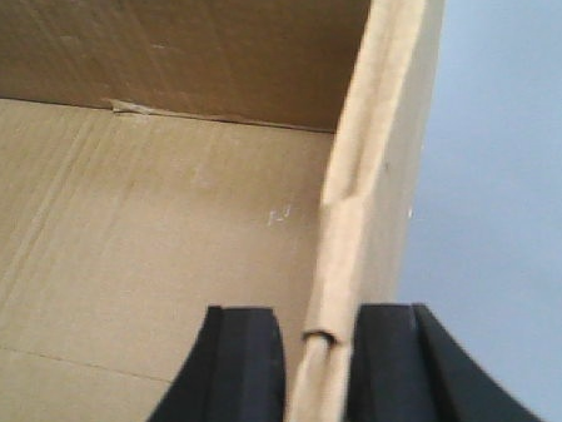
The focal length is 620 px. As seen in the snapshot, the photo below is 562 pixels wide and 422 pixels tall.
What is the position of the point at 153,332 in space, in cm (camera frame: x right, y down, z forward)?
(-6.2, 5.9, 31.0)

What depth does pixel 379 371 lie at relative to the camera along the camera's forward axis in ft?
0.298

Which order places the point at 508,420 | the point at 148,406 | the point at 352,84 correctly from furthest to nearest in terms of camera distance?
the point at 148,406, the point at 352,84, the point at 508,420

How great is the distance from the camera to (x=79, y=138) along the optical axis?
0.371m

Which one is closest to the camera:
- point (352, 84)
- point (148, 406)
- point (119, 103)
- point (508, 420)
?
point (508, 420)

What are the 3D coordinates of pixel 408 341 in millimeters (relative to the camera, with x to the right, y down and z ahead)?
(20, 20, 97)

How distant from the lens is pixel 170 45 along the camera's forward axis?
12.23 inches

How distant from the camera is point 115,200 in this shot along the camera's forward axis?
1.137 ft

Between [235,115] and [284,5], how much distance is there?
97mm

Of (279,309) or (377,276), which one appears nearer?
(377,276)

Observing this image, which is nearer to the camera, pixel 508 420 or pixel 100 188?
pixel 508 420

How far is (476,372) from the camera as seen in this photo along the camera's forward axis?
87 mm

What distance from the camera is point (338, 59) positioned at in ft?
0.951

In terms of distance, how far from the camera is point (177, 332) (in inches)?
12.11

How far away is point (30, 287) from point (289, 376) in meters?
0.143

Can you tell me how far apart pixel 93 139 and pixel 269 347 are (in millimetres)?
298

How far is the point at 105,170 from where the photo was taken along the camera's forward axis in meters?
0.357

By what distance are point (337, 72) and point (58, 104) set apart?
7.24 inches

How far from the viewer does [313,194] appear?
33.7cm

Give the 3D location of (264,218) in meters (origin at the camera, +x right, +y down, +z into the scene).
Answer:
(-0.009, 0.004, 0.329)

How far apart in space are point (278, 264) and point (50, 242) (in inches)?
4.90

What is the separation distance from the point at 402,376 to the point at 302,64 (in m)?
0.230
